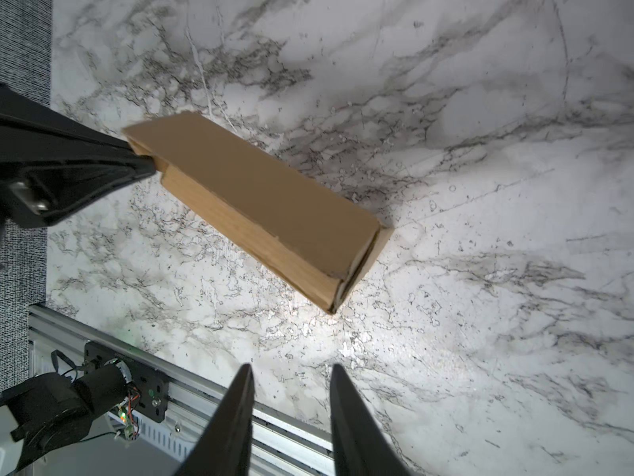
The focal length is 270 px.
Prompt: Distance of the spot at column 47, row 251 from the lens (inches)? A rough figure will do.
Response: 20

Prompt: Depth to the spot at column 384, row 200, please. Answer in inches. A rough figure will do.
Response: 11

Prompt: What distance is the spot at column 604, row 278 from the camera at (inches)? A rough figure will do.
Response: 9

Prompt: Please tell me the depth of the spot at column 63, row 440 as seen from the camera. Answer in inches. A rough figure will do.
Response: 13

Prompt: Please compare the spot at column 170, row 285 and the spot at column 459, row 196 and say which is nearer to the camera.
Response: spot at column 459, row 196

